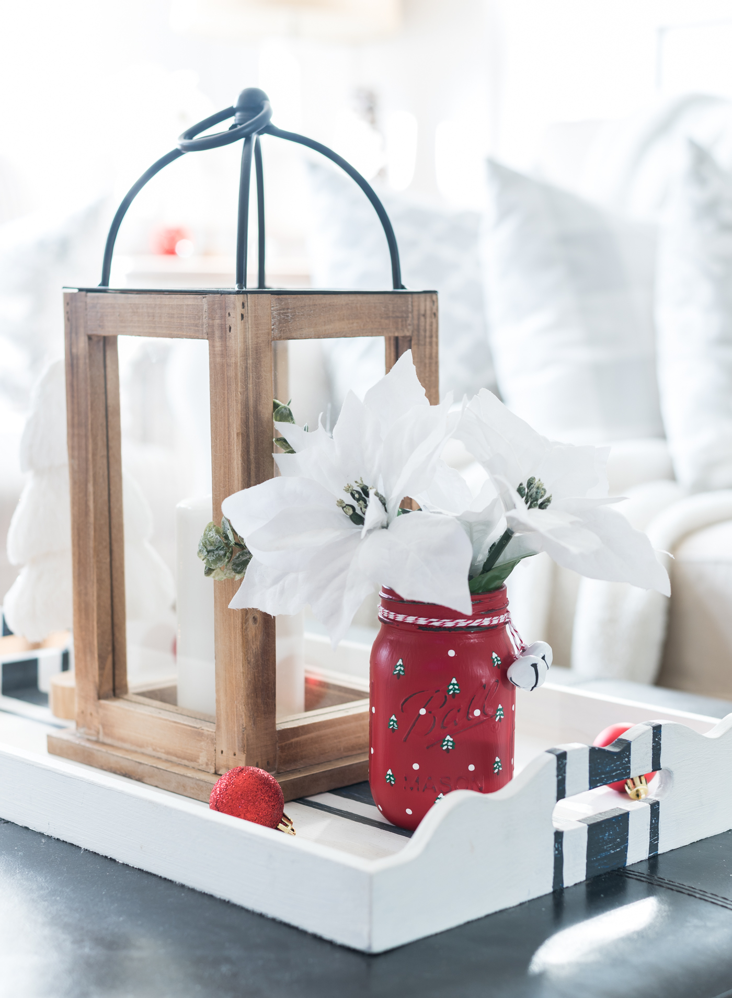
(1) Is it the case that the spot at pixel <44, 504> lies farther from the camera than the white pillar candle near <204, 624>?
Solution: yes
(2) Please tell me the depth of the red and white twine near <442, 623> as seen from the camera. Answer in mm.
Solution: Approximately 989 mm.
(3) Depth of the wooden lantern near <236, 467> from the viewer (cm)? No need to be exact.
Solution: Approximately 103 cm.
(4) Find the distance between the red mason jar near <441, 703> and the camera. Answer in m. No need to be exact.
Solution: Maybe 0.99 m.
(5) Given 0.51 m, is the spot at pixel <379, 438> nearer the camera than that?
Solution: no
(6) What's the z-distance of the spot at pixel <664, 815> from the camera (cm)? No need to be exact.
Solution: About 100 cm.
